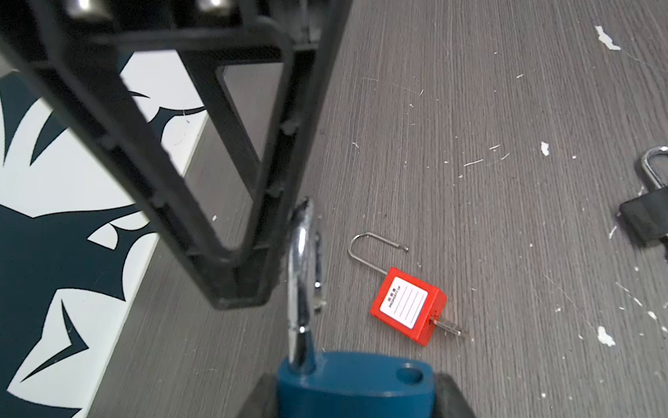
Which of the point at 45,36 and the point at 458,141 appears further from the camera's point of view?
the point at 458,141

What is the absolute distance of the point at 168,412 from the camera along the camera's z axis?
38.6cm

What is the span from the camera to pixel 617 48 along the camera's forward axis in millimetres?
291

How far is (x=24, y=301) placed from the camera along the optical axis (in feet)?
1.481

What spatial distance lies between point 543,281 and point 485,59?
221 mm

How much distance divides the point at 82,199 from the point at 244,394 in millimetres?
349

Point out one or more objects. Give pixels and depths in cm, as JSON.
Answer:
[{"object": "black padlock", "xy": [660, 215], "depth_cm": 21.8}, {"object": "red padlock", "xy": [408, 305], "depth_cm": 27.4}]

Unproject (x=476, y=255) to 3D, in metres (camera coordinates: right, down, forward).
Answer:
(0.112, 0.033, 0.282)

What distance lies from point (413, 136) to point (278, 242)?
300 millimetres

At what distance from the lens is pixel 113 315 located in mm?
527

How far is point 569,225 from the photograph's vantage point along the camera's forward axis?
0.839 ft

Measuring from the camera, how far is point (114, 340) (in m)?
0.522

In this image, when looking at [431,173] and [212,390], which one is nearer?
[431,173]

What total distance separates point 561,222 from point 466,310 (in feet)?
0.299

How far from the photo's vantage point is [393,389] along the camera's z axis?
8.5 cm

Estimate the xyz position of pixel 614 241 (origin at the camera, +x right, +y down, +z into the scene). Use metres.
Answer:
(0.188, 0.020, 0.237)

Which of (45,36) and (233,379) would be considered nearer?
(45,36)

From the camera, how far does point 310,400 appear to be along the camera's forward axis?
87mm
